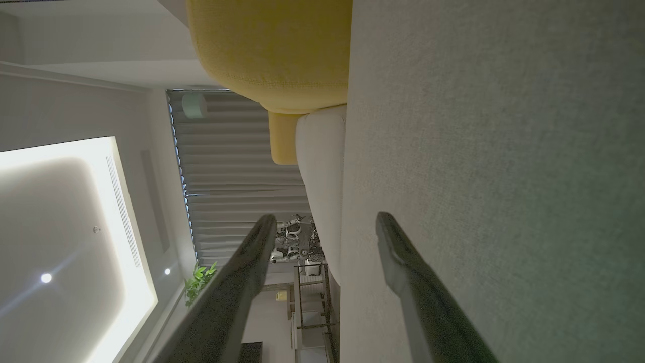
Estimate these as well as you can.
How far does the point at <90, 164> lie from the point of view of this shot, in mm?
2539 mm
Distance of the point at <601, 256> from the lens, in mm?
85 mm
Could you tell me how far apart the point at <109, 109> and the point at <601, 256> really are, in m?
3.671 m
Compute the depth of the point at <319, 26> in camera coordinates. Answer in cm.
47.6 cm
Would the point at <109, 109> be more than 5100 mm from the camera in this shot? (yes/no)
no
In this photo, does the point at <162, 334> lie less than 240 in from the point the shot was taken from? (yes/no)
yes
